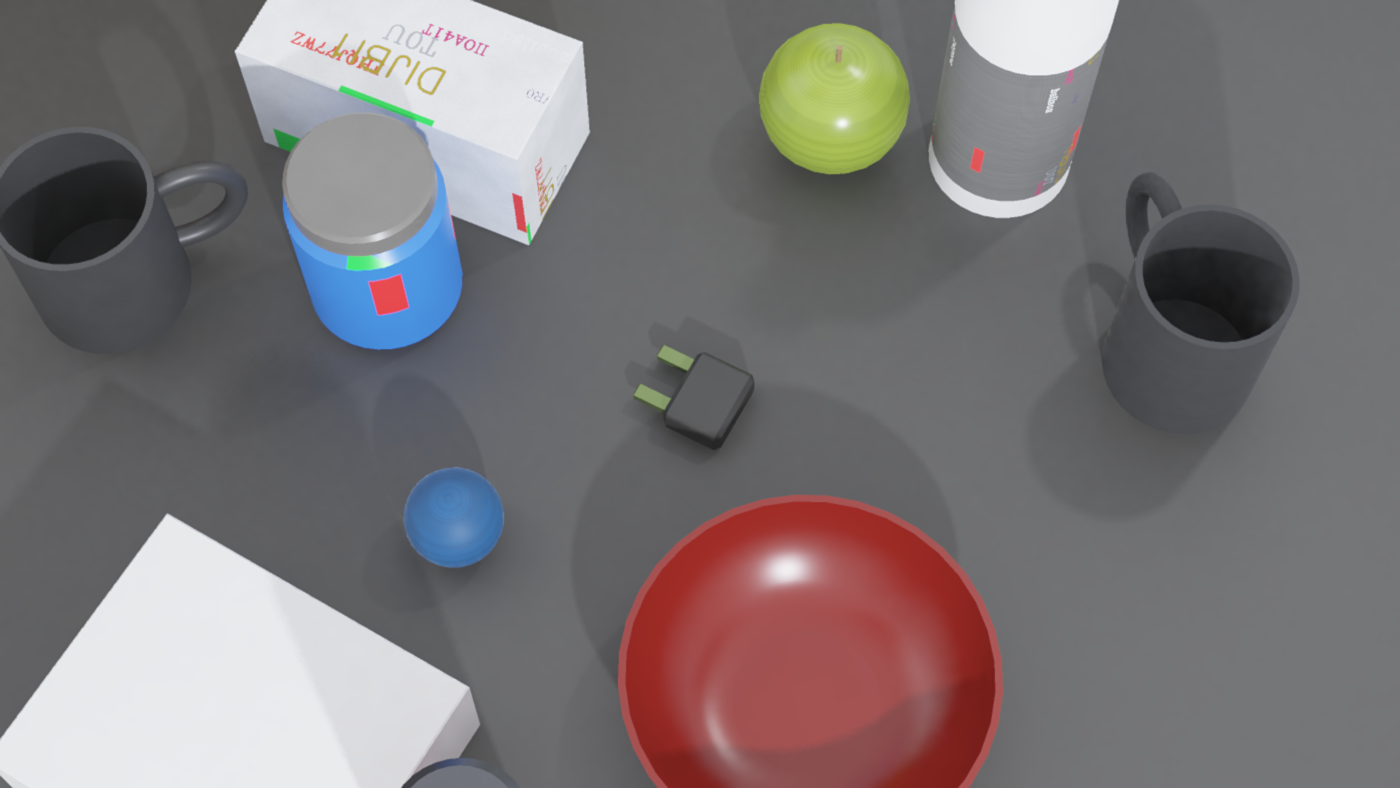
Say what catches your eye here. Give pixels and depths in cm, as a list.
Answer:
- mug (1202, 296): 102.5 cm
- bowl (809, 655): 95.9 cm

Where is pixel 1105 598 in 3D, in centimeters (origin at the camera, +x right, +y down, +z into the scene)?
(17.5, 8.8, 97.4)

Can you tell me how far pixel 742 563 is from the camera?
0.960 meters

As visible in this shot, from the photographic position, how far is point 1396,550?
98.4cm

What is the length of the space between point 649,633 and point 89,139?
1.075 feet

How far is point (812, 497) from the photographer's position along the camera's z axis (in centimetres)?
94.8

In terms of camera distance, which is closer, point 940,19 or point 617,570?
point 617,570

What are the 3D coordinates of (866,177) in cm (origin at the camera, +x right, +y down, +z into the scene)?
(7.9, -10.2, 106.4)

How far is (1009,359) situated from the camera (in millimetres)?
1023

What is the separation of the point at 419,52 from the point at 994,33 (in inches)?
10.09

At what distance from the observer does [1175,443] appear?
1.006m

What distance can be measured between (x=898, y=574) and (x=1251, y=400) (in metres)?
0.189

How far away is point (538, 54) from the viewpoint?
3.283 feet

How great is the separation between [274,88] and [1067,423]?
1.272 ft

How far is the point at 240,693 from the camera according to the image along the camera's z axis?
90.1 centimetres

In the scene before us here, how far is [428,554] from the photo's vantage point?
95.5 cm

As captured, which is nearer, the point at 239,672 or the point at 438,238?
the point at 239,672
